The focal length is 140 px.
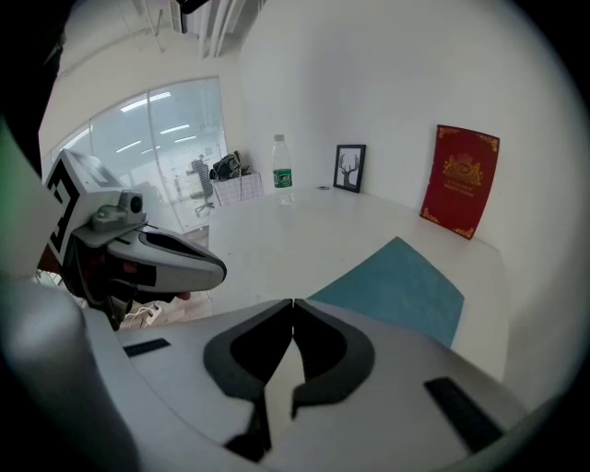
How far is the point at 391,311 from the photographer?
0.458 ft

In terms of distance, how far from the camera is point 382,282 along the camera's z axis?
6.59 inches

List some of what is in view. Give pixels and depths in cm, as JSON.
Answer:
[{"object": "blue cover", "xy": [395, 286], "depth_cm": 15.9}]

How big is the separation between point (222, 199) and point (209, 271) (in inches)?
69.90

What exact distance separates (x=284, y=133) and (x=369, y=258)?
106.5 centimetres

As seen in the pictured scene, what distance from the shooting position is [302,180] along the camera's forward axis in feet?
3.000

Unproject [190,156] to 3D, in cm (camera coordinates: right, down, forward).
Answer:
(-165.9, -121.2, 174.0)

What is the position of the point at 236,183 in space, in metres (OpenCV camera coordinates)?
(-0.725, -0.604, 1.607)

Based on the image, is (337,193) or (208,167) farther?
(208,167)

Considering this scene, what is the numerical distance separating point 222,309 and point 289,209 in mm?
339

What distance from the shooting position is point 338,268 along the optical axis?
21.4 cm

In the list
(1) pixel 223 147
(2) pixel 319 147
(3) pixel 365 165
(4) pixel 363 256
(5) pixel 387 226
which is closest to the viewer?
(4) pixel 363 256

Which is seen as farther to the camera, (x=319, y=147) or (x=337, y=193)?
(x=319, y=147)

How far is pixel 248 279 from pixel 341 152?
2.083ft

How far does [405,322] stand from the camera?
12.7cm

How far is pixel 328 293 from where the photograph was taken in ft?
0.557

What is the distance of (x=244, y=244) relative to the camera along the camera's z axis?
0.954 ft

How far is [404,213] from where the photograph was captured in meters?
0.363
